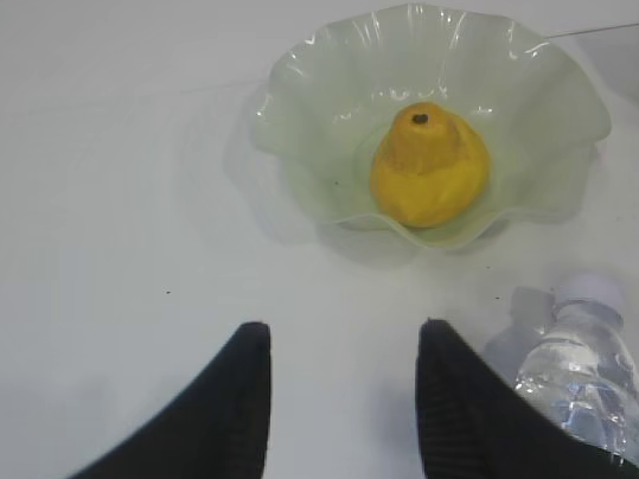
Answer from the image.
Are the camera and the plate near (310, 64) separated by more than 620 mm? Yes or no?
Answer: no
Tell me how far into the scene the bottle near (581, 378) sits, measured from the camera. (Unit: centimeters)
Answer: 26.0 cm
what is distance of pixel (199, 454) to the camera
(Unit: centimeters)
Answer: 7.5 cm
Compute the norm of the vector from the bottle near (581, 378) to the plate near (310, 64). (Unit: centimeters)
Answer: 26.7 cm
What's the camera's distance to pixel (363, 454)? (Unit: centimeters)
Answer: 29.8 cm
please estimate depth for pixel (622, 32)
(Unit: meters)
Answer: 0.481 m
